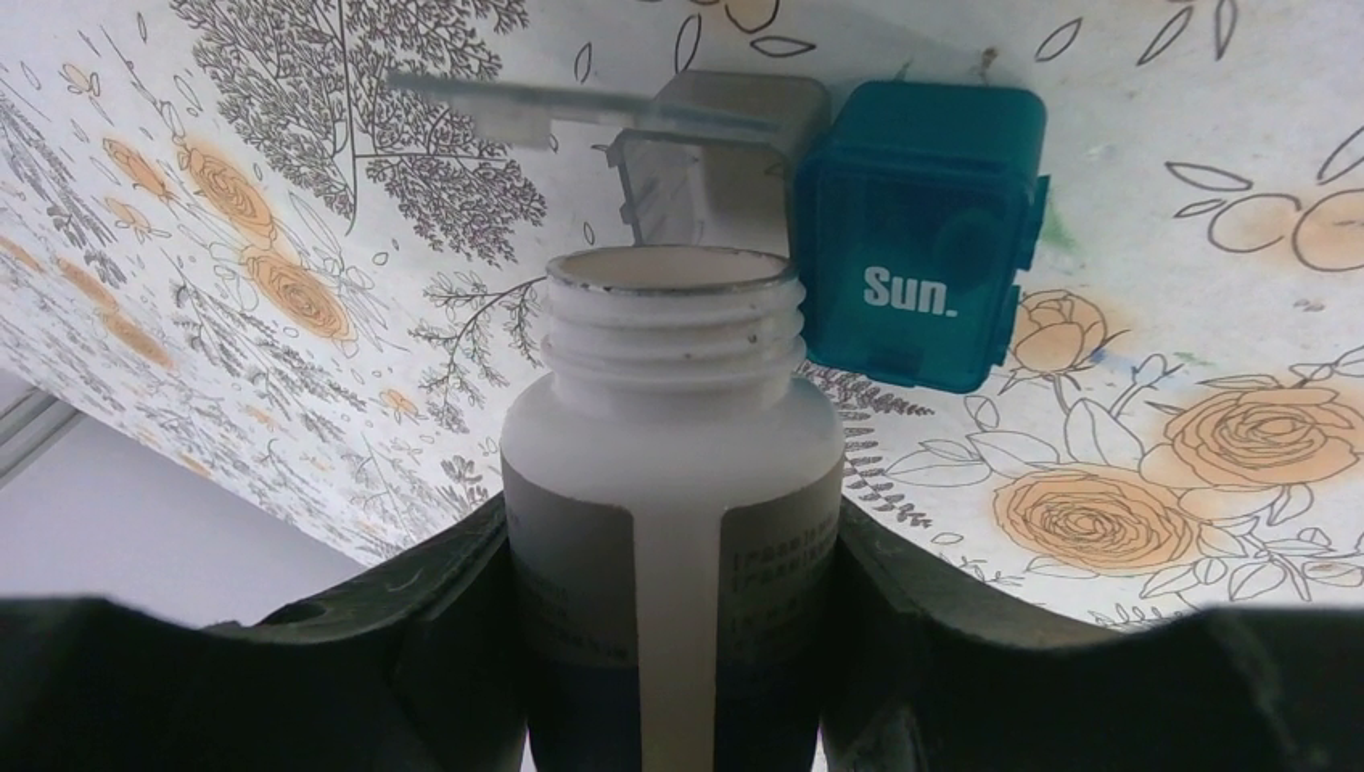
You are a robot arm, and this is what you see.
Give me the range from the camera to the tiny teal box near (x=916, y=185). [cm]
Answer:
8 centimetres from the camera.
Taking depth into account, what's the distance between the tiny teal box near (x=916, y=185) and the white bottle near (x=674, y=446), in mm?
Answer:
Just about 44 millimetres.
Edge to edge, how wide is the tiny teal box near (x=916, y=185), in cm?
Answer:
3 centimetres, roughly.
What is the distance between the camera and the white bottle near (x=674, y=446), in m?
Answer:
I'd estimate 0.08 metres.
